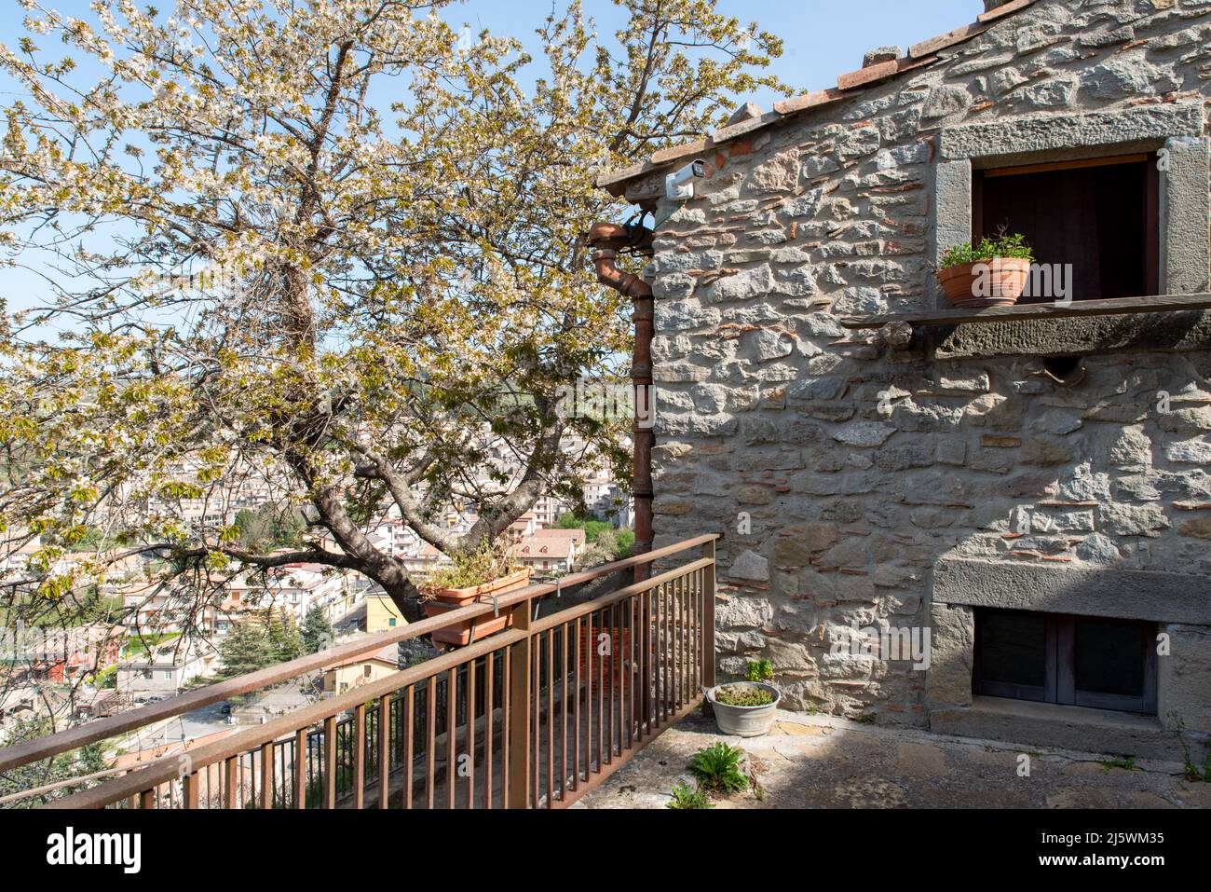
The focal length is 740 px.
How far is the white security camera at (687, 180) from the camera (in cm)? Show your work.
Edge pixels: (665, 193), (706, 172)
True span ≈ 25.1 cm
Span in the image = √((706 − 665)² + (193 − 172)²) = 46 px
Distance from the camera = focal length × true span / span in the image = 740 × 25.1 / 46 = 403.8 cm
